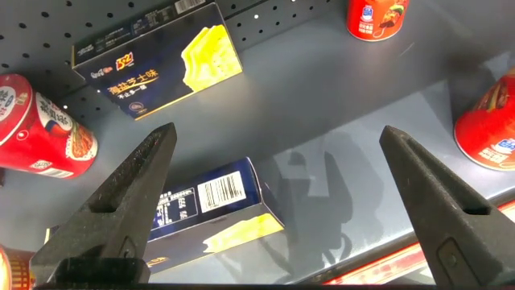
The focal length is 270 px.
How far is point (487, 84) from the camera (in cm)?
28.0
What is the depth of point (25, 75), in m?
0.287
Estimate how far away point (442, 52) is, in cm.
30.4
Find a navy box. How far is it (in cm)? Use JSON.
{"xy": [163, 55], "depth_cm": 28.6}
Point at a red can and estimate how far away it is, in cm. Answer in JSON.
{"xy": [376, 15], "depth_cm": 28.7}
